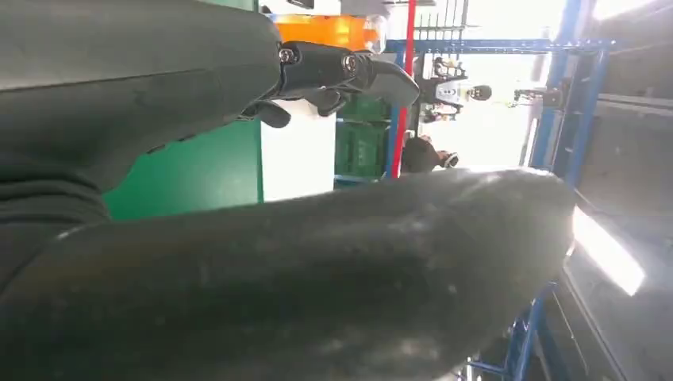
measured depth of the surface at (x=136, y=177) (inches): 20.2
